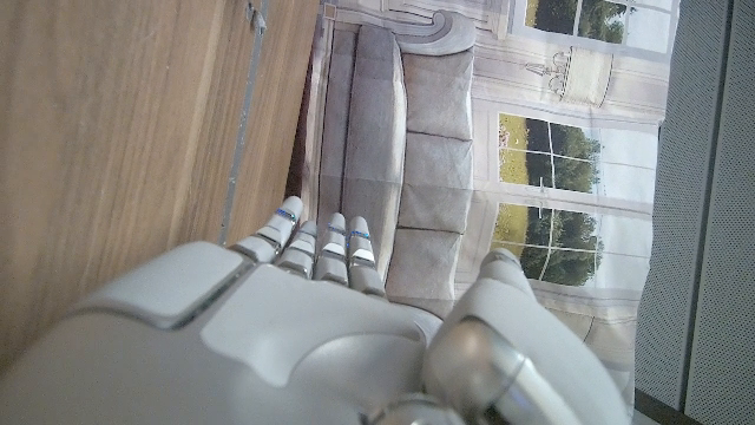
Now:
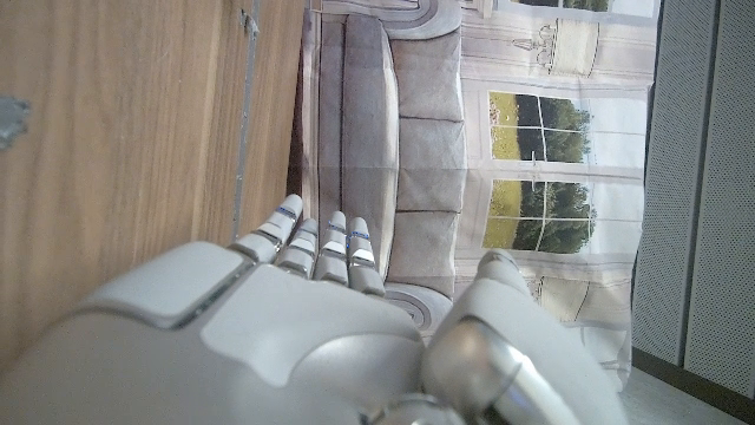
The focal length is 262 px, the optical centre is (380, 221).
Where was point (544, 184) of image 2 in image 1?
[551, 212]
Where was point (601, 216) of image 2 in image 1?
[607, 249]
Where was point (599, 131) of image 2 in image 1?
[609, 162]
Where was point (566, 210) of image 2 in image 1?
[573, 240]
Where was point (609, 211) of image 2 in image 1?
[616, 245]
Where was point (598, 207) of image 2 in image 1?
[606, 239]
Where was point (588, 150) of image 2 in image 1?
[597, 180]
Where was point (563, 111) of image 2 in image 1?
[573, 139]
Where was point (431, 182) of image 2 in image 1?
[435, 200]
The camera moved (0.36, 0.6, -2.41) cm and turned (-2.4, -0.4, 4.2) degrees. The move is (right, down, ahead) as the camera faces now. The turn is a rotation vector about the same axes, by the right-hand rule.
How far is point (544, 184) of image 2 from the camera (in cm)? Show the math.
Same point in image 1: (551, 212)
Lens distortion: small
With the camera's turn undone = (551, 212) rotated by (2.4, 0.4, -4.2) degrees = (553, 188)
Disparity in x = 553 - 544 = 9 px, too small to triangulate
Estimated depth ≈ 59.5 cm
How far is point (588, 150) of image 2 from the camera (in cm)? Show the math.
Same point in image 1: (597, 180)
Lens distortion: small
With the camera's turn undone = (597, 180) rotated by (2.4, 0.4, -4.2) degrees = (598, 152)
Disparity in x = 598 - 588 = 10 px
Pixels from centre = 598 - 380 = 218 px
Depth = (focal length · move right - pixels from centre · move ahead) / disparity = (262 · 0.36 - 218 · (-2.41)) / 10 = (94.32 - (-525.38)) / 10 = 619.7 / 10 = 62.0 cm
